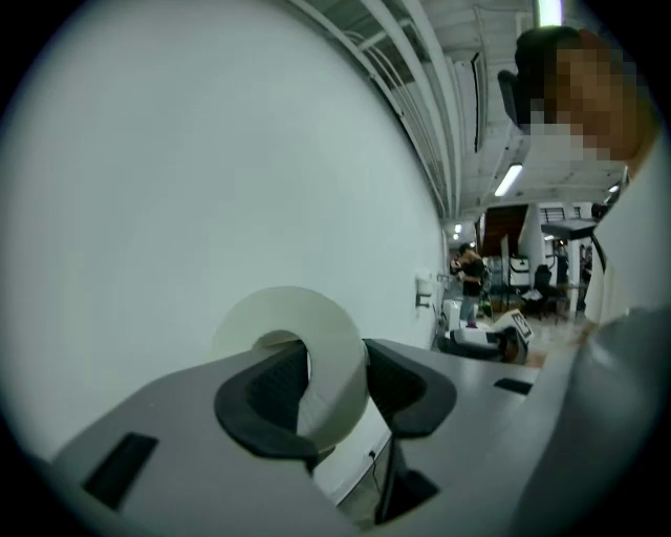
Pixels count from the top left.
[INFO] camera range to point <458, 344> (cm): 16.8
